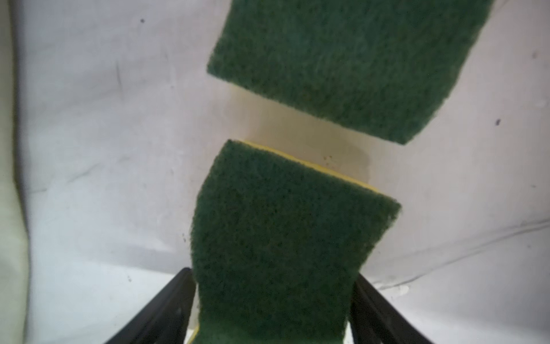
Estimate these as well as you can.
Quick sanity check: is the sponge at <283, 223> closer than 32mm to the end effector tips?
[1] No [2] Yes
[1] No
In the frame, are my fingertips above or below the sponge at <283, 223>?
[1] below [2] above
[1] below
